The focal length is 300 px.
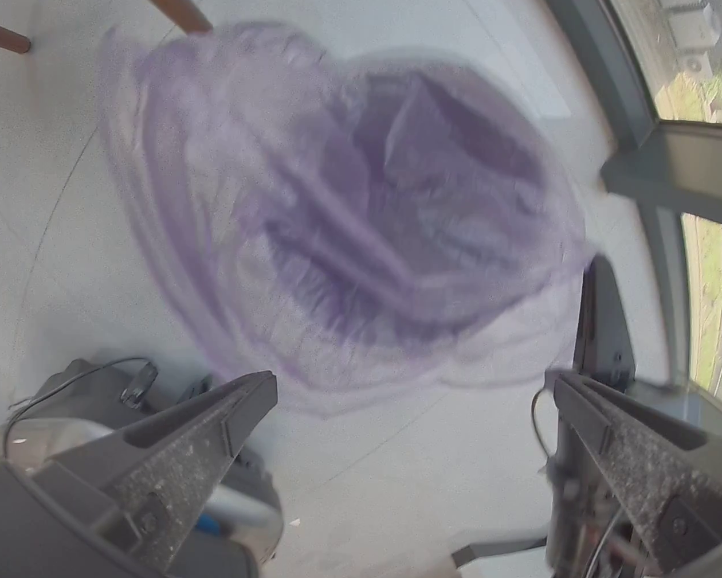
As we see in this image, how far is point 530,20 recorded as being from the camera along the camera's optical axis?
29.6cm

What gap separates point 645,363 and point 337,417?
1.05 m

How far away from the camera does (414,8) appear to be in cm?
29.0

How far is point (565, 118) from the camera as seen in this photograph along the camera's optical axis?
1.241 ft

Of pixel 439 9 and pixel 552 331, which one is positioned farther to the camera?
pixel 552 331

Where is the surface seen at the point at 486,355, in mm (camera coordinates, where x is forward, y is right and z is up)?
(590, 256, -145)

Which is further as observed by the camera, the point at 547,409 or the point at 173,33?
the point at 547,409

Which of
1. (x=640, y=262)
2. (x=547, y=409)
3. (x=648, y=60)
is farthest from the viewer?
(x=547, y=409)

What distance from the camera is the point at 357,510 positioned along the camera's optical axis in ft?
2.46

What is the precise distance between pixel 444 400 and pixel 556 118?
0.60m

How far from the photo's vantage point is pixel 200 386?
1.680 ft

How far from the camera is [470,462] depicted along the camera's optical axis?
29.60 inches

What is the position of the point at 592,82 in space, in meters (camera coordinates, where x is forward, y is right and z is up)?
(0.342, 0.400, 0.353)

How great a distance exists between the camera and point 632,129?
13.63 inches

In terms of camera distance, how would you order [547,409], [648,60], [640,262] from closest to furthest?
1. [648,60]
2. [640,262]
3. [547,409]

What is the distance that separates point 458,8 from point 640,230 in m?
0.64

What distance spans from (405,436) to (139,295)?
1.933 ft

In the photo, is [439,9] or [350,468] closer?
[439,9]

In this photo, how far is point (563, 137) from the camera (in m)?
0.39

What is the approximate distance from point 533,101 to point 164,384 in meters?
0.82

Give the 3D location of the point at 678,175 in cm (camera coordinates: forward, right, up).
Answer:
(26.9, 47.2, 15.0)

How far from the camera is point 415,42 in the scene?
0.32 metres

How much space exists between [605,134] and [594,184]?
0.334 ft
